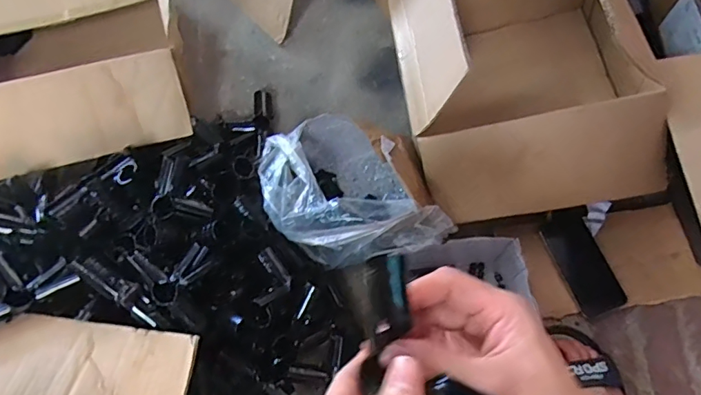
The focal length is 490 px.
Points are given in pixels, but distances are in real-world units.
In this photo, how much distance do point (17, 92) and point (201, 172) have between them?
28.2 centimetres

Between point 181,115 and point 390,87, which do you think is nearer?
point 181,115

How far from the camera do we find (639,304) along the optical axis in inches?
27.24

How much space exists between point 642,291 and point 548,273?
13.3 centimetres

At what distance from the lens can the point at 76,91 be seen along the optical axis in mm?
713

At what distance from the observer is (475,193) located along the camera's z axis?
0.672 m

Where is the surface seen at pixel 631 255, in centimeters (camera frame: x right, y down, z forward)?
(41.6, 8.5, 71.9)

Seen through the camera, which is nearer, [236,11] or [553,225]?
[553,225]

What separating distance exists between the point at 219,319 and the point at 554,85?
0.616 m

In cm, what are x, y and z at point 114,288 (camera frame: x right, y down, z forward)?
(-28.3, 10.9, 58.2)

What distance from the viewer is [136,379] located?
1.789 ft

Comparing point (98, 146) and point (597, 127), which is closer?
point (597, 127)

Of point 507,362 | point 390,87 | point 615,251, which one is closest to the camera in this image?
point 507,362

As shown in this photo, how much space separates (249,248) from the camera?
0.657m

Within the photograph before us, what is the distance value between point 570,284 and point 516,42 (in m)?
0.393

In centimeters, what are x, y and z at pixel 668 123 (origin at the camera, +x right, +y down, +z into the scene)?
(39.3, -9.1, 60.0)

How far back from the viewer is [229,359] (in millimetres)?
615

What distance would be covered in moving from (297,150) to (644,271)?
0.533 meters

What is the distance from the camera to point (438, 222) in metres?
0.648

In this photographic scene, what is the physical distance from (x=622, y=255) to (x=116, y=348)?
699mm

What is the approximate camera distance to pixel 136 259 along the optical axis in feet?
1.962

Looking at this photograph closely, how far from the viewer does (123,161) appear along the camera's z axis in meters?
0.665

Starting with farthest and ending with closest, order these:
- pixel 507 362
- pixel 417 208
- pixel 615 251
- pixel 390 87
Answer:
pixel 390 87 > pixel 615 251 > pixel 417 208 > pixel 507 362
